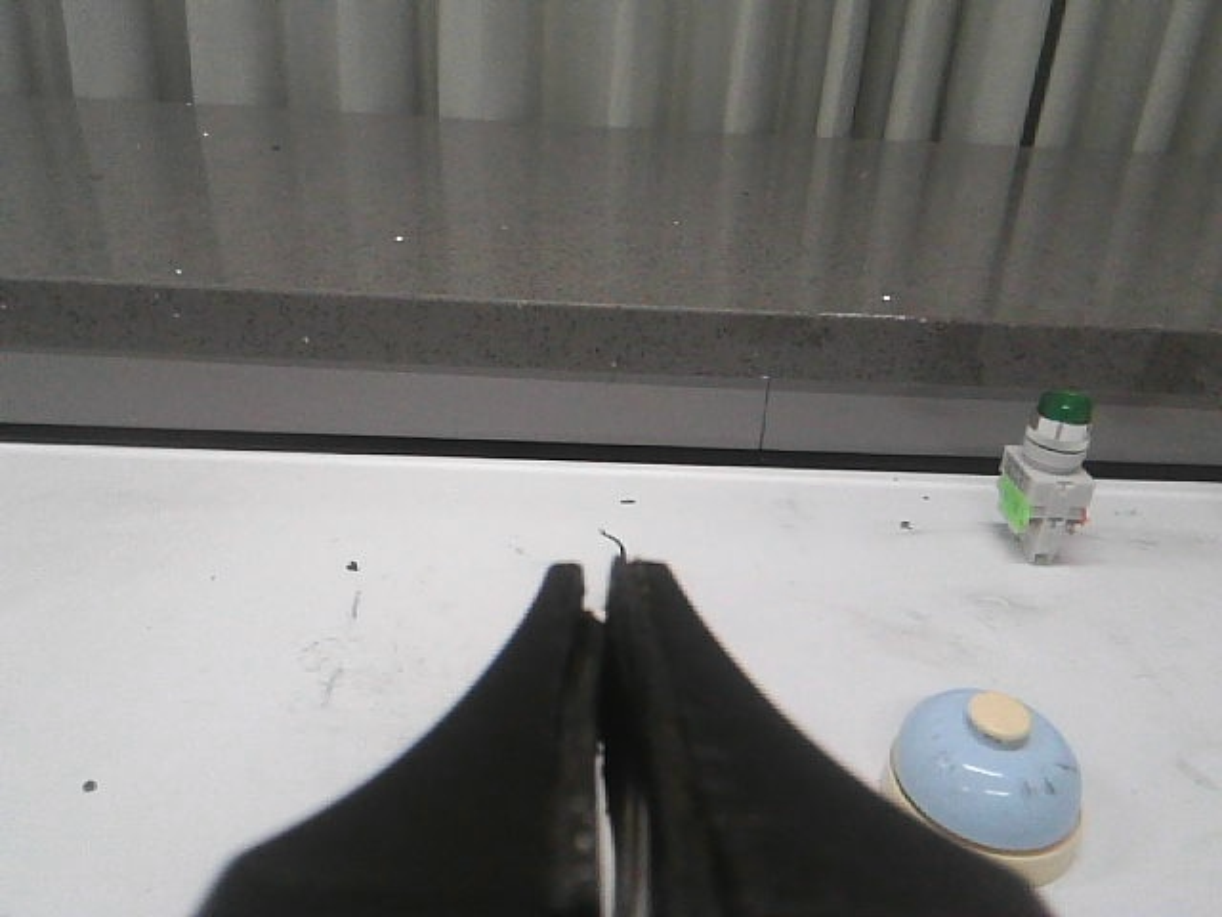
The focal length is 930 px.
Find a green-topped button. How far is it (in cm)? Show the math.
Pixel: (1049, 474)
Endpoints: (1046, 392), (1046, 560)
Size in pixels = 560 - 392 = 168 px
True size ≈ 8.3 cm
Distance from the camera = focal length · true size / size in pixels = 930 · 8.3 / 168 = 45.9 cm
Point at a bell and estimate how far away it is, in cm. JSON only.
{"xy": [988, 784], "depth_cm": 29.5}
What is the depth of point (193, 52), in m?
1.04
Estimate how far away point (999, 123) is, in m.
1.08
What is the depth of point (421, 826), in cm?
6.4
